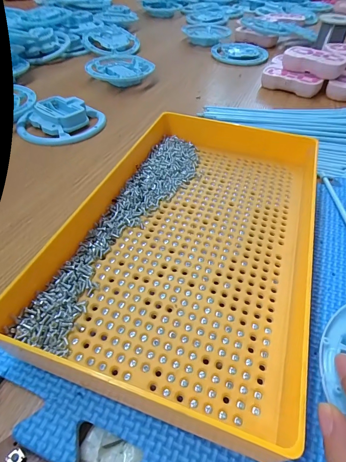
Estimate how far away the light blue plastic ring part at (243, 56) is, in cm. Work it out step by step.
Endpoints: (210, 53), (268, 55)
Real span ≈ 11.0 cm
Span in pixels = √((268 - 210)² + (55 - 53)²) = 58 px
Focal length ≈ 300 px
Distance = focal length × real span / span in pixels = 300 × 11.0 / 58 = 56.9 cm
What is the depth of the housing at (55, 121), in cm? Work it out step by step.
Endpoints: (16, 123), (106, 123)
Real span ≈ 10.8 cm
Span in pixels = 106 - 16 = 90 px
Distance = focal length × real span / span in pixels = 300 × 10.8 / 90 = 36.0 cm
